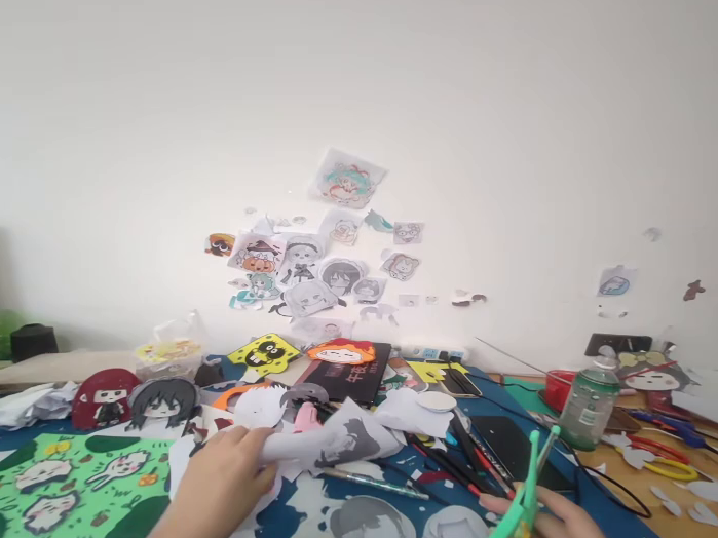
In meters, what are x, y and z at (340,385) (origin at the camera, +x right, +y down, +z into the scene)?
(-0.033, 0.270, 0.565)

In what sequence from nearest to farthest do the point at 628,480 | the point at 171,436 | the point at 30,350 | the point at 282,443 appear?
1. the point at 282,443
2. the point at 171,436
3. the point at 628,480
4. the point at 30,350

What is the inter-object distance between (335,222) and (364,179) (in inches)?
5.21

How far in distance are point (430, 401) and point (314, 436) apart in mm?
268

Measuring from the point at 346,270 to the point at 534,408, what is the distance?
1.821 feet

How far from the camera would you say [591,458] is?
0.588 metres

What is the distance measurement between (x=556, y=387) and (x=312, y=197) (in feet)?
2.397

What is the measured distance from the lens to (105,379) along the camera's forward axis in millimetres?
506

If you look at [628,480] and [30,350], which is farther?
[30,350]

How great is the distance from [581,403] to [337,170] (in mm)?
735

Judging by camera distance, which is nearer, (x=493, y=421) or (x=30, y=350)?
(x=493, y=421)

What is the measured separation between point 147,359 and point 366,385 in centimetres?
34.8

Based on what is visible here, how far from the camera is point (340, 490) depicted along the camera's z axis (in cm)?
38.2

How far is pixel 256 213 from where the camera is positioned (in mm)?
680

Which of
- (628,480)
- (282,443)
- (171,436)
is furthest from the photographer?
(628,480)

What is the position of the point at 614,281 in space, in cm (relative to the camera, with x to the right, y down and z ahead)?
(68.0, 4.6, 87.1)

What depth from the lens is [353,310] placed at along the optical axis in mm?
772

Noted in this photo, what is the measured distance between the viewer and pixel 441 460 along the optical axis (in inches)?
17.83

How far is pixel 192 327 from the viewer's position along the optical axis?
0.536m

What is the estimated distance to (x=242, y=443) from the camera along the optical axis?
0.315m

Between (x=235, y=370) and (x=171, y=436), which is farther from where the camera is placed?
(x=235, y=370)

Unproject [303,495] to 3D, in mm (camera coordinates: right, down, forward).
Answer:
(-65, 349, 372)

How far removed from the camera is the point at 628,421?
0.670 m
